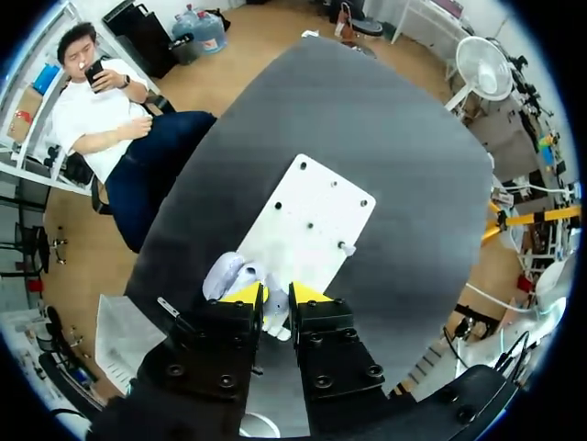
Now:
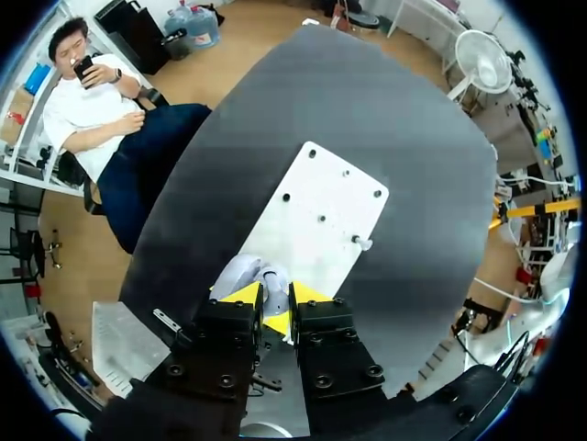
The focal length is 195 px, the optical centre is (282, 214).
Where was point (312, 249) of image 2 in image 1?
[300, 253]
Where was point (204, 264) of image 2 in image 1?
[204, 263]
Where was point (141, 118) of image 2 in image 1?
[149, 124]
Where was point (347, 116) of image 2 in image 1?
[339, 129]
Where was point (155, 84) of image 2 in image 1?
[162, 88]
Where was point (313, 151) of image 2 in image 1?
[304, 163]
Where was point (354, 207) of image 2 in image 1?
[341, 215]
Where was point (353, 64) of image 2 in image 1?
[348, 77]
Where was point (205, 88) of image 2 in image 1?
[211, 94]
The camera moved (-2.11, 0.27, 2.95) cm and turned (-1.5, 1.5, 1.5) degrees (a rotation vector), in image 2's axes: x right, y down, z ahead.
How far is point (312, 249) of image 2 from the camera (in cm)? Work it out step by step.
Match in image 1: (300, 253)
Lens distortion: small
Corrected for the turn = (300, 253) rotated by (1.5, -1.5, -1.5) degrees = (296, 247)
Parallax in x = 296 - 312 = -16 px
Pixels from centre = 296 - 282 = 14 px
Depth = (focal length * move right - pixels from centre * move ahead) / parallax = (195 * (-2.11) - 14 * 2.95) / (-16) = (-411.45 - 41.3) / (-16) = -452.75 / (-16) = 28.3 cm
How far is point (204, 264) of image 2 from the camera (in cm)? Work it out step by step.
Match in image 1: (204, 263)
Lens distortion: too large to triangulate
Depth ~ 29.0 cm
